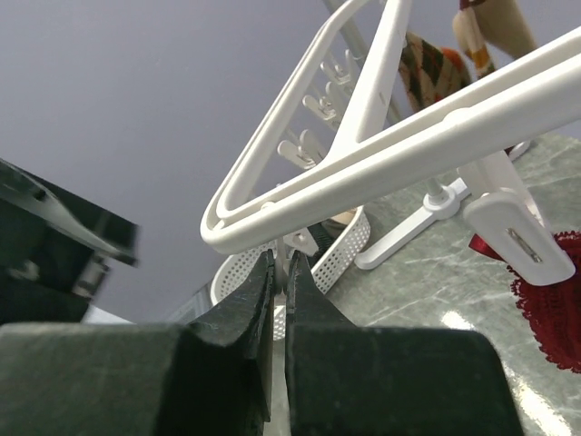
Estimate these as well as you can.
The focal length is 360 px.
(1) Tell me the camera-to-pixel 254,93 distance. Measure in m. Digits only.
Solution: 0.746
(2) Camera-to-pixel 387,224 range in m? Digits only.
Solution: 0.699
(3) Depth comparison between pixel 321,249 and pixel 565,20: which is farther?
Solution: pixel 321,249
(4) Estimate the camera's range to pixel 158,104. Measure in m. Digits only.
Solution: 0.701
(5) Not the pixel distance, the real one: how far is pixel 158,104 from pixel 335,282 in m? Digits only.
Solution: 0.491
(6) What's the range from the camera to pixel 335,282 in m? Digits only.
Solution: 0.683
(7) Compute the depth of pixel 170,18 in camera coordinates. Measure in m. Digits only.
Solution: 0.640
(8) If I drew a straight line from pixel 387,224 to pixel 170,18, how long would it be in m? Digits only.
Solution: 0.555
